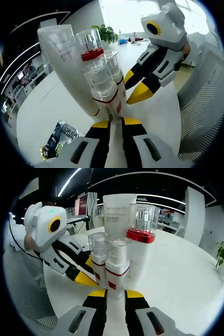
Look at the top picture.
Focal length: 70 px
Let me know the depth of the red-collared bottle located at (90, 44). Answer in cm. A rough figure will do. 10 centimeters
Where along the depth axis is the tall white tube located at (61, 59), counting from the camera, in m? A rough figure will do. 0.06 meters
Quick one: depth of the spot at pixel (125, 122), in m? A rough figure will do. 0.09 meters
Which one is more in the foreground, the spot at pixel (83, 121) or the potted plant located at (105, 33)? The spot at pixel (83, 121)
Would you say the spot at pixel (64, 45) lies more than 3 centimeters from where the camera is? Yes
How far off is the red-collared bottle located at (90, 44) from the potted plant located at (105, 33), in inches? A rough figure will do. 32 inches
